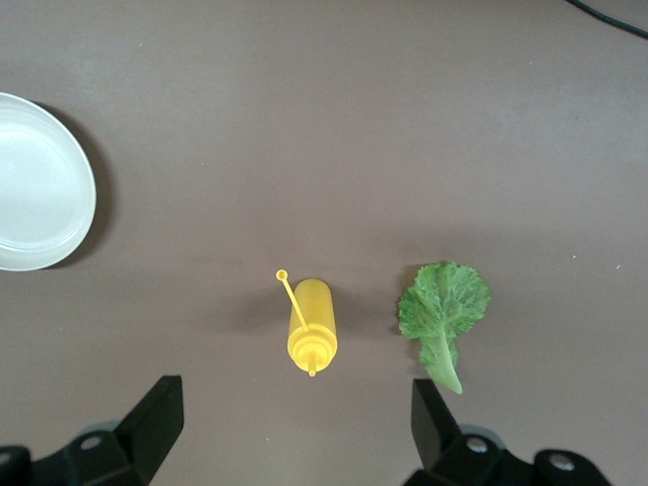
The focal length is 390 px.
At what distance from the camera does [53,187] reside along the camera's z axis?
1.488ft

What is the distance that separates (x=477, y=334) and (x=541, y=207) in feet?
0.611

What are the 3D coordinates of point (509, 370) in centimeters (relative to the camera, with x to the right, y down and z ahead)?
(25.7, 17.6, 54.6)

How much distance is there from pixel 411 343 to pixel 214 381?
0.894 feet

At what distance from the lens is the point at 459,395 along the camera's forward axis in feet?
1.813

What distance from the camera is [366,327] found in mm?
520

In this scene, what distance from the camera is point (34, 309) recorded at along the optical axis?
0.494 meters

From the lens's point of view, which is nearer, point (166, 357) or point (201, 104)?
point (201, 104)

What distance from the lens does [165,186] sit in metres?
0.464

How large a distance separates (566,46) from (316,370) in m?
0.455

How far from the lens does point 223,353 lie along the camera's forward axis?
52.0 centimetres

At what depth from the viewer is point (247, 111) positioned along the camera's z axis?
1.467 feet

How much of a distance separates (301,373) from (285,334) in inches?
2.43

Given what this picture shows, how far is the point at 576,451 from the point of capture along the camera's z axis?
585 millimetres

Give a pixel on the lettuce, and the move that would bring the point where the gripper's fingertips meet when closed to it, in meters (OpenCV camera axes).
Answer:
(443,306), offset (0.159, 0.018, 0.332)

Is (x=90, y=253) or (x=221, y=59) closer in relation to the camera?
(x=221, y=59)

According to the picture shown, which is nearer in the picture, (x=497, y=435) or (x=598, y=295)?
(x=598, y=295)

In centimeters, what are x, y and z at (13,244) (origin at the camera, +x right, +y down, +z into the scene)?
(-37.6, 0.0, 46.5)
